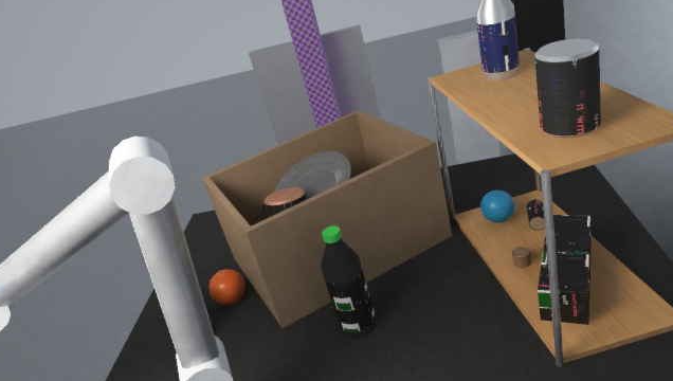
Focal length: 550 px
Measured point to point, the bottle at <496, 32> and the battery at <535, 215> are 370 millimetres apart.
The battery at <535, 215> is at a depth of 1071 millimetres.
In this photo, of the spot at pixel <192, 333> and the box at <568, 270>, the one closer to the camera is the spot at pixel <192, 333>.
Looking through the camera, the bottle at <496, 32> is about 908 millimetres away.
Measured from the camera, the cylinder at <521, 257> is 987 millimetres away.
